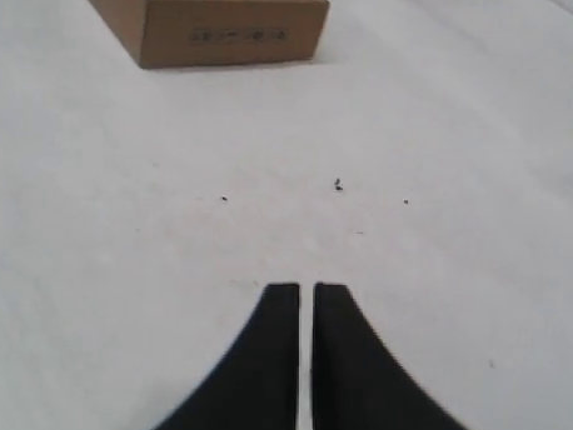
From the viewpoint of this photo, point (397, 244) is 341mm away.
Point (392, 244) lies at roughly 339mm from the camera.
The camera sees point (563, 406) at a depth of 288mm.
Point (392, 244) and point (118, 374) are 162mm apart.
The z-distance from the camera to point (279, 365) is 88mm.
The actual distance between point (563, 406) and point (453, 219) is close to 122mm.
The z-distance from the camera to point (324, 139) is 400mm.
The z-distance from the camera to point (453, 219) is 373mm.
